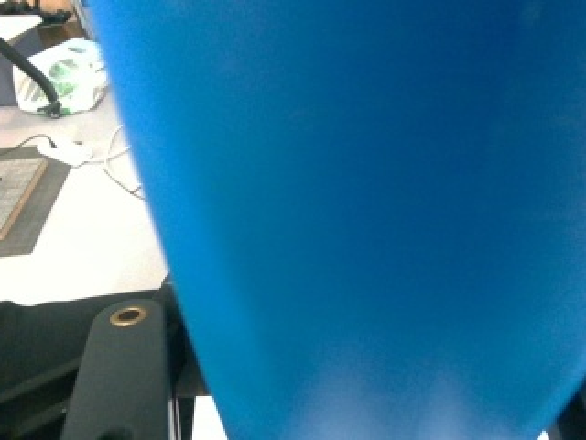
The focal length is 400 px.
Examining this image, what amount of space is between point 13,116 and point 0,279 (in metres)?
1.539

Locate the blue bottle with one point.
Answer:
[392,200]

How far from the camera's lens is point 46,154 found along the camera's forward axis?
2.149 metres

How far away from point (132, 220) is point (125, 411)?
1723 mm

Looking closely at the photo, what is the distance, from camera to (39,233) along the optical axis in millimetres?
1669

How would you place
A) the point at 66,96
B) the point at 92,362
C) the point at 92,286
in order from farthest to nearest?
1. the point at 66,96
2. the point at 92,286
3. the point at 92,362

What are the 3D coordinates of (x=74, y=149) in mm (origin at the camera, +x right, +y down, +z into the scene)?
(-1166, -376, 2153)

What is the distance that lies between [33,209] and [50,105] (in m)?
1.057

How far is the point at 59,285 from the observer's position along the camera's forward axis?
1.435 meters

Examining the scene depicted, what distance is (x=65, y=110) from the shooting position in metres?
2.582

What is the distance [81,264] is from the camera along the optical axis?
150.2 centimetres

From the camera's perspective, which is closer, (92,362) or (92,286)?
(92,362)

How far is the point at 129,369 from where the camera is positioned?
0.065m

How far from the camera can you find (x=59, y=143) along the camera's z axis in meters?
2.219

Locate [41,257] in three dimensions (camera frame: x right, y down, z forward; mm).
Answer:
(-970, 145, 1559)

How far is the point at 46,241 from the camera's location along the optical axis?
1.630 m

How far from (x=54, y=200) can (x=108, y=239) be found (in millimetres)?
463
